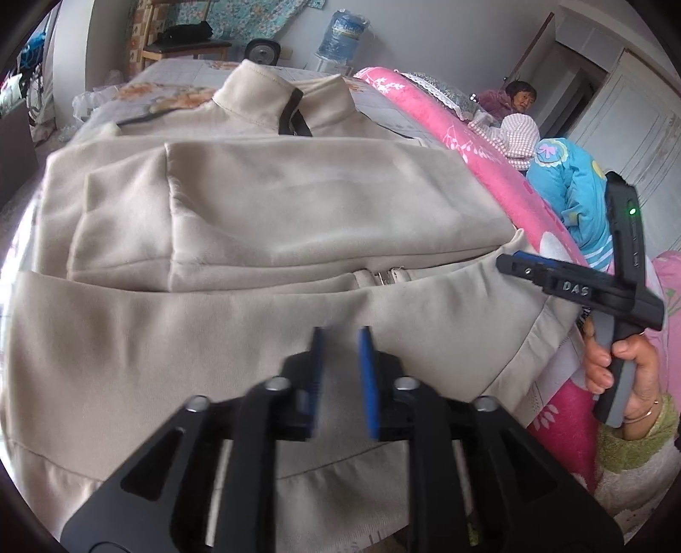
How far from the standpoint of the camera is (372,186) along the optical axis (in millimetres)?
235

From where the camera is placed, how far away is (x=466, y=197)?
288mm

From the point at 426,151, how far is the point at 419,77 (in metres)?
0.633

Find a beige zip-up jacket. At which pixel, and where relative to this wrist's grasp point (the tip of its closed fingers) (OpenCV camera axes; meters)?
(297, 204), offset (-0.032, -0.083, 0.051)

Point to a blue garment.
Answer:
[566,191]

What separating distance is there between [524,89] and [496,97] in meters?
0.239

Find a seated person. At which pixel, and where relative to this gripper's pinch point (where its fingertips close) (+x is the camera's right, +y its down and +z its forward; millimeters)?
(516, 96), offset (1179, -1214, 1036)

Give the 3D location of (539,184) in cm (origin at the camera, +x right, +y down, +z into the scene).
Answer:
(53.4, -23.5, 53.0)

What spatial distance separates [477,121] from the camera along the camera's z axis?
0.609 metres

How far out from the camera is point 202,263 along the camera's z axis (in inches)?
4.43

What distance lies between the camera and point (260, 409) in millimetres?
64

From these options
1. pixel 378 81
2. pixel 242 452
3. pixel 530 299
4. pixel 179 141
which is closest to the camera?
pixel 242 452

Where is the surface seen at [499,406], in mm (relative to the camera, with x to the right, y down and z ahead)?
(48, 41, 61)

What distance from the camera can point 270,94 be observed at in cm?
22.3

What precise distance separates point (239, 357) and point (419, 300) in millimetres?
112

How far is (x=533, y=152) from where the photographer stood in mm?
548

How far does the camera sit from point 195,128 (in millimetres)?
203

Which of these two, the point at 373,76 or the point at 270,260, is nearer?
the point at 270,260

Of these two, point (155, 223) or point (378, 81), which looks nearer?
point (155, 223)

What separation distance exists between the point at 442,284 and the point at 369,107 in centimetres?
41.8
